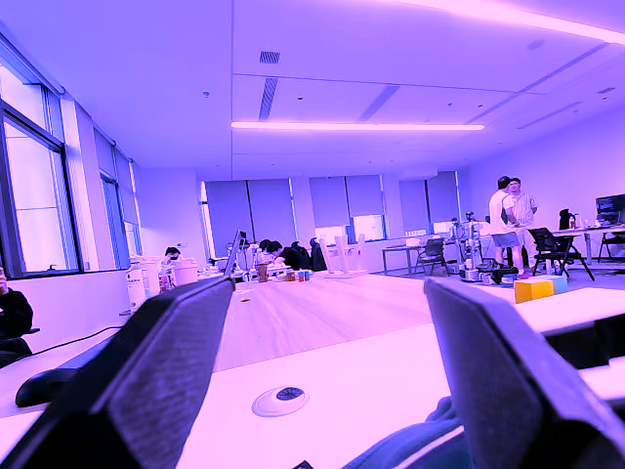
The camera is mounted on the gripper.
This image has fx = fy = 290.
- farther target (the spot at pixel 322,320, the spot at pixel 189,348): spot at pixel 322,320
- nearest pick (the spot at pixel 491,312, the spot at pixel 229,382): spot at pixel 491,312
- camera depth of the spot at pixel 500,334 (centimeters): 6.3
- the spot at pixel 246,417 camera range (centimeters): 25.2
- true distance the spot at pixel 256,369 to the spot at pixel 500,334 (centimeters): 32.7
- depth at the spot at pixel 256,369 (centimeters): 34.5
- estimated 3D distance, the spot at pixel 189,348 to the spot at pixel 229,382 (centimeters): 28.6
